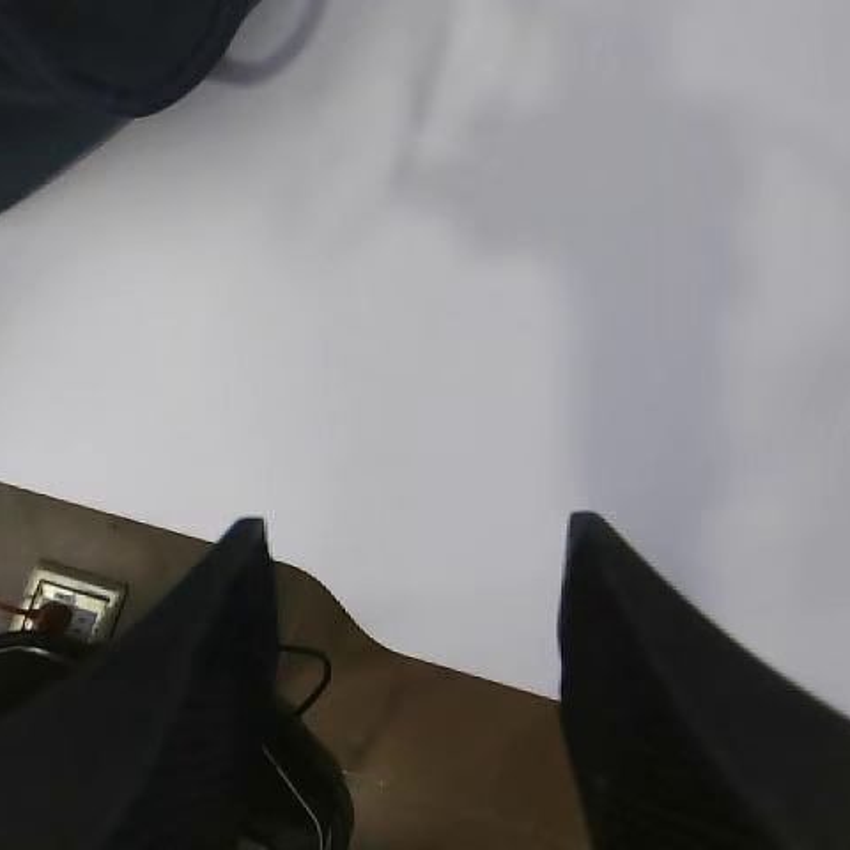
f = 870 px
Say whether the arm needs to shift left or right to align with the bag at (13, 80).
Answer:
Left.
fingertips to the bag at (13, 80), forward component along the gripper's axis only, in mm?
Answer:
328 millimeters.
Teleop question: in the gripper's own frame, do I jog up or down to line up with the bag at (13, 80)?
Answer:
Up.
